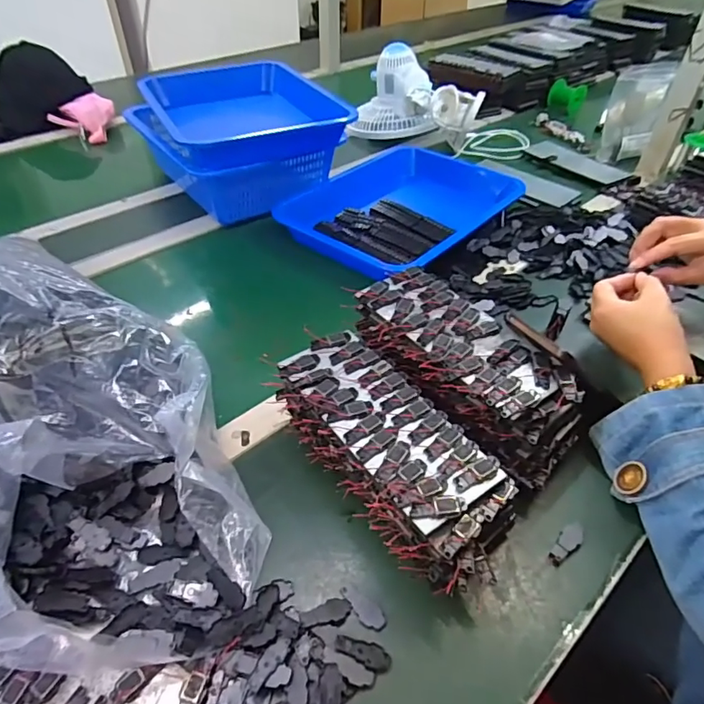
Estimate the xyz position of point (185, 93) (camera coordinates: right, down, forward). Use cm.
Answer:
(-29.4, -45.4, 87.2)

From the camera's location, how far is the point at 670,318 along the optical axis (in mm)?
483

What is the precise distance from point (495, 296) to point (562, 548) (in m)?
0.34

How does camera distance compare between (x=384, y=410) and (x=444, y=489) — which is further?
(x=384, y=410)

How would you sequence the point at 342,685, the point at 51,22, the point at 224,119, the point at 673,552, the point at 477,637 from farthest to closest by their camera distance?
the point at 51,22 > the point at 224,119 > the point at 673,552 > the point at 477,637 > the point at 342,685

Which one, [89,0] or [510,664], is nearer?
[510,664]

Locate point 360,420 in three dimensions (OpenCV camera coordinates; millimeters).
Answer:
(7, 55, 391)

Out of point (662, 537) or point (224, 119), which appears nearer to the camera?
point (662, 537)

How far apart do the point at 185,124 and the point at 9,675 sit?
808 millimetres

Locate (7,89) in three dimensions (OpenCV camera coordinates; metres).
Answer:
(-0.706, -0.537, 1.010)

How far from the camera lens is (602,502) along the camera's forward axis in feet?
1.42

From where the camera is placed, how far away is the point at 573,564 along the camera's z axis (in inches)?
15.40

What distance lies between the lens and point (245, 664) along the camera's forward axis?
32.8 cm

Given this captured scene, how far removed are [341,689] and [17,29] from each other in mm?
2018

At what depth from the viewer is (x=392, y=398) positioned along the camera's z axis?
16.10 inches

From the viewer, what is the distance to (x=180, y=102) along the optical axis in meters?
0.86

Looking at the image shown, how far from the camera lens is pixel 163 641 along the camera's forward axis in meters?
0.33

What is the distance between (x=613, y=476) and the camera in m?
0.45

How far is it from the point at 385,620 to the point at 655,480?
0.25 m

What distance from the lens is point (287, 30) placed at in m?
2.15

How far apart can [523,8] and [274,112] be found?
189.2cm

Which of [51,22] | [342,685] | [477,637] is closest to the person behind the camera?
[342,685]

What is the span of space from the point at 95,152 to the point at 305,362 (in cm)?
94.7
